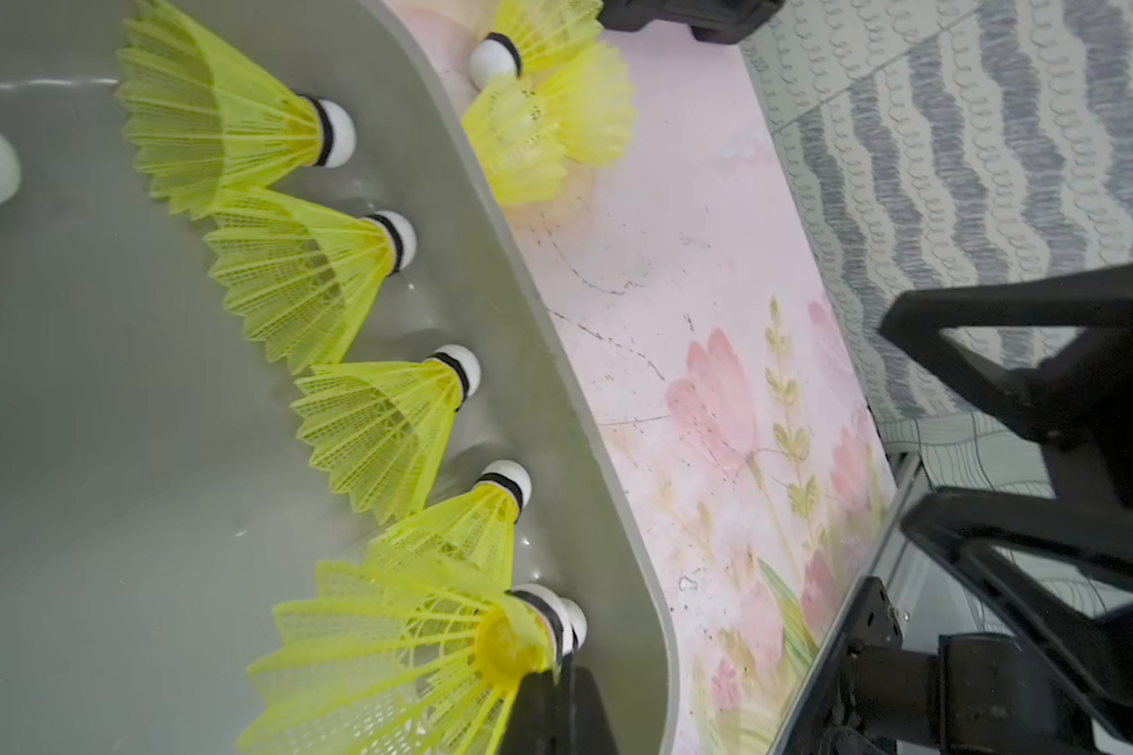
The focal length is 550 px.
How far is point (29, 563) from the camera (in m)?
0.17
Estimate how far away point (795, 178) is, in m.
0.63
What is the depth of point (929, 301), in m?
0.17
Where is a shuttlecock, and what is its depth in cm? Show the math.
Location: (237, 140)
Opposite edges: (168, 203), (253, 63)
Apparent size = √((253 − 168)² + (203 − 63)²) = 164 px
Real size ≈ 5.9 cm
Depth = focal length × real size ÷ apparent size = 550 × 5.9 ÷ 164 = 19.8 cm
